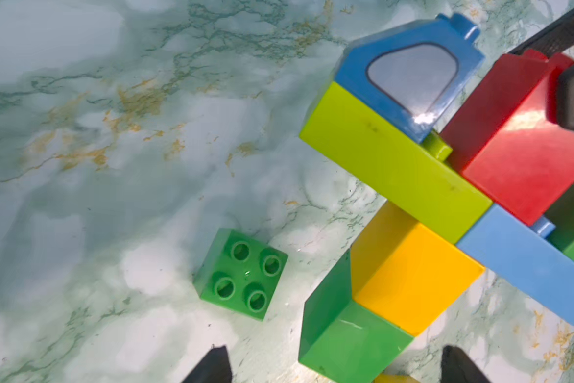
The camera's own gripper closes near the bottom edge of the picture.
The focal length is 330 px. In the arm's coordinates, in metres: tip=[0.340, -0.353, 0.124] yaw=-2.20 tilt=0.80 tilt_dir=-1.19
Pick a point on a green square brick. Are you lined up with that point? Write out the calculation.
Green square brick: at (240, 274)
Spot straight below the gripper: (258, 318)
Error right in the image ≈ -0.010 m
Error up in the image ≈ 0.019 m
Image right, in the arm's axes = (cos(yaw), sin(yaw)) = (cos(-2.20), sin(-2.20)) = (-0.589, -0.808)
Image up, in the arm's axes = (-sin(yaw), cos(yaw)) = (0.808, -0.589)
Move = error right × image right + error up × image up = -0.010 × (-0.589, -0.808) + 0.019 × (0.808, -0.589) = (0.021, -0.003) m
Goal = tip + move = (0.340, -0.353) + (0.021, -0.003) = (0.361, -0.356) m
Distance to move = √(0.021² + (-0.003)²) = 0.021 m
Lined up (within 0.02 m)? 0.021 ≥ 0.02, so no
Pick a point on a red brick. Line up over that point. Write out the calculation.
Red brick: at (519, 148)
Spot straight below the gripper: (258, 318)
Error right in the image ≈ 0.052 m
Error up in the image ≈ 0.060 m
Image right, in the arm's axes = (cos(yaw), sin(yaw)) = (cos(-2.20), sin(-2.20)) = (-0.589, -0.808)
Image up, in the arm's axes = (-sin(yaw), cos(yaw)) = (0.808, -0.589)
Move = error right × image right + error up × image up = 0.052 × (-0.589, -0.808) + 0.060 × (0.808, -0.589) = (0.018, -0.077) m
Goal = tip + move = (0.340, -0.353) + (0.018, -0.077) = (0.358, -0.430) m
Distance to move = √(0.018² + (-0.077)²) = 0.079 m
Lined up to begin with (within 0.02 m)? 0.079 ≥ 0.02, so no
